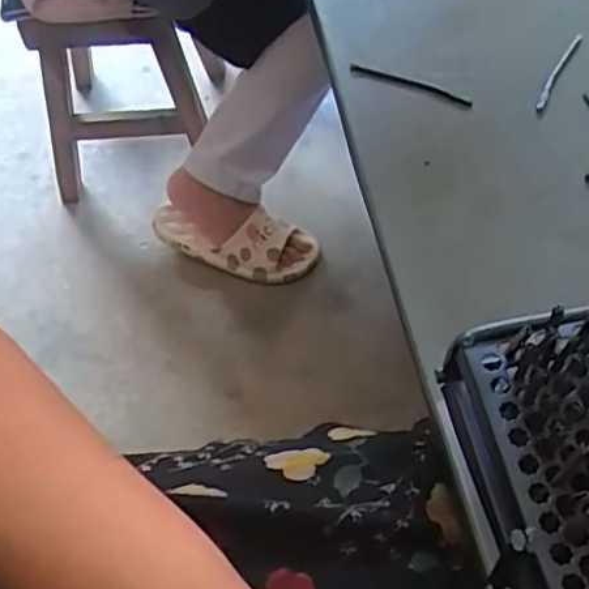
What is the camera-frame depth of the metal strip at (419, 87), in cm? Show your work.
Edge pixels: (349, 66), (472, 103)
Real size parallel to the image plane: about 9.8 cm
Size in the image = sqrt((472 - 349)^2 + (103 - 66)^2) = 128 px
Focal length: about 730 px
Distance = focal length * real size / size in the image = 730 * 9.8 / 128 = 55.9 cm
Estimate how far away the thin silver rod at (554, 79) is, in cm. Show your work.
Edge pixels: (580, 33), (537, 114)
Real size parallel to the image plane: about 7.2 cm
Size in the image = sqrt((580 - 537)^2 + (114 - 33)^2) = 92 px
Distance = focal length * real size / size in the image = 730 * 7.2 / 92 = 57.1 cm
